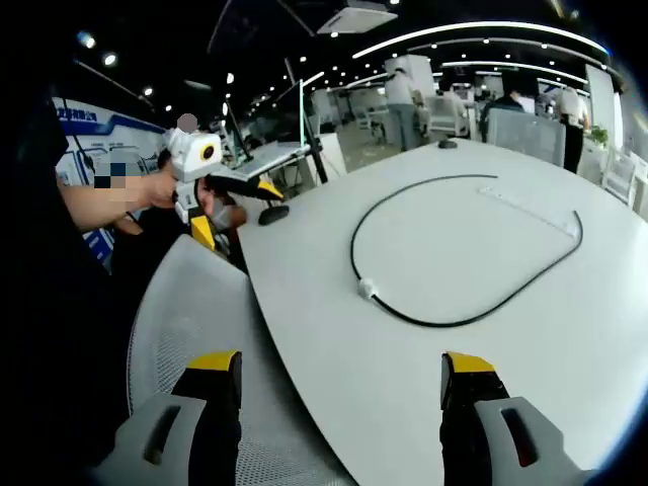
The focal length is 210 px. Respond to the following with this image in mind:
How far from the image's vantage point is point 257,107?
3898 mm

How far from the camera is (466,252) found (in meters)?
0.316

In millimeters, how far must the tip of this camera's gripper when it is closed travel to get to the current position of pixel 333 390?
128

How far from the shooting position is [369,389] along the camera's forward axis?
0.200 metres

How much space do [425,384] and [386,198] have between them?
43.9cm

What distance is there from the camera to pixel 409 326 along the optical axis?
9.83 inches

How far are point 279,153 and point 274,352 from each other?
0.638m

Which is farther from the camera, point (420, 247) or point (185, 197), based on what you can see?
point (420, 247)

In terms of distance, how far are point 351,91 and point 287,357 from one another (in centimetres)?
597.3

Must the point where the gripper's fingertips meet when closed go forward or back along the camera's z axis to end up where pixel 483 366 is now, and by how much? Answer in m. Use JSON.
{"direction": "back", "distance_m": 0.060}

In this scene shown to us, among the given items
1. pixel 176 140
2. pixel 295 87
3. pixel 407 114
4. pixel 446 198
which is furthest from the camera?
pixel 407 114

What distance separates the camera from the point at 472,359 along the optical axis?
7.3 centimetres

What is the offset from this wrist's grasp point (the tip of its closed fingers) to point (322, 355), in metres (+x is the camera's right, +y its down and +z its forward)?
(-0.018, 0.070, 0.125)

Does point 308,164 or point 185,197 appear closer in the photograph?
point 185,197

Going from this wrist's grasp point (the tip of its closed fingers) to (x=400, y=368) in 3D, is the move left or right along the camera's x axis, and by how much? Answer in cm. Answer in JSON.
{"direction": "right", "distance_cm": 7.2}

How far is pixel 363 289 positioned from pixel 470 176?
1.724 feet

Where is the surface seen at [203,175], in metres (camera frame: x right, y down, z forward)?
(-0.200, -0.117, 0.270)

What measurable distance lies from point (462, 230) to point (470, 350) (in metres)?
0.246

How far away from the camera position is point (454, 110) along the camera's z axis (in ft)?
6.780

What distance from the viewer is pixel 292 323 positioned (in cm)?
30.3

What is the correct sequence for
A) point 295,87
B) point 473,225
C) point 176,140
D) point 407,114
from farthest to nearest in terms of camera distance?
point 407,114 → point 295,87 → point 473,225 → point 176,140

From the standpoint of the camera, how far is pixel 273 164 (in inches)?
24.40

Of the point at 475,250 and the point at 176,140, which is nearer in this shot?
the point at 176,140

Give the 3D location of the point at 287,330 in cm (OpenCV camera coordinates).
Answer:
(-6.8, 11.5, 29.5)

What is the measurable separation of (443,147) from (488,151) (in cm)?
22.1

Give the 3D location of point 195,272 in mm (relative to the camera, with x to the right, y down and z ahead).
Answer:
(-240, 36, 317)

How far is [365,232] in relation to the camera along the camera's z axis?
43.7cm
